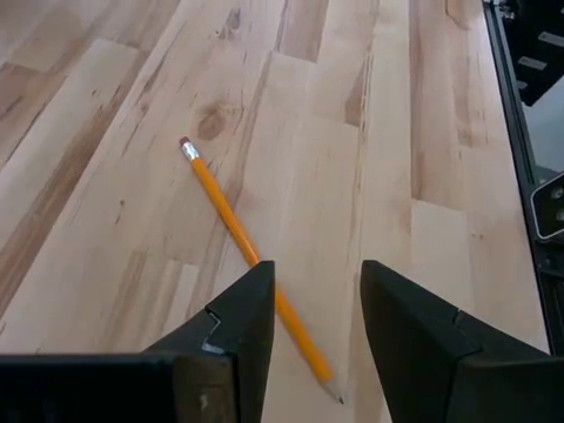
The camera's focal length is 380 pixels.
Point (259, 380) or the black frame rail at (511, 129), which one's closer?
Point (259, 380).
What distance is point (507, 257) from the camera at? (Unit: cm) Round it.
That's 27 centimetres.
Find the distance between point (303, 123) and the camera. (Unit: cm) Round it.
I'd say 30 centimetres.
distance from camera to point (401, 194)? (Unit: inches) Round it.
I'd estimate 11 inches.
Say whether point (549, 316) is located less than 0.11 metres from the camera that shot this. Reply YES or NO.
NO.
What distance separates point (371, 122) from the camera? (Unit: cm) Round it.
The camera is 31 centimetres from point (371, 122).
